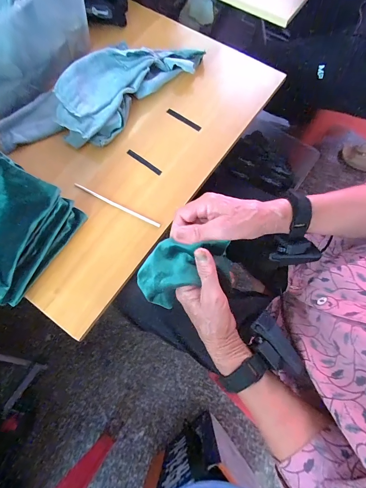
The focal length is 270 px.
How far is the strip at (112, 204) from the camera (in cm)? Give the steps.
Edges: (74, 184), (160, 226)
Actual size ≈ 16.0 cm
Apparent size = √((160 - 74)² + (226 - 184)²) = 96 px
Distance from the camera = focal length · actual size / apparent size = 270 · 16.0 / 96 = 45.0 cm
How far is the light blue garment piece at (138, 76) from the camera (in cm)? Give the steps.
Edges: (75, 147), (193, 49)
Actual size ≈ 27.9 cm
Apparent size = √((193 - 75)² + (147 - 49)²) = 153 px
Distance from the camera = focal length · actual size / apparent size = 270 · 27.9 / 153 = 49.2 cm
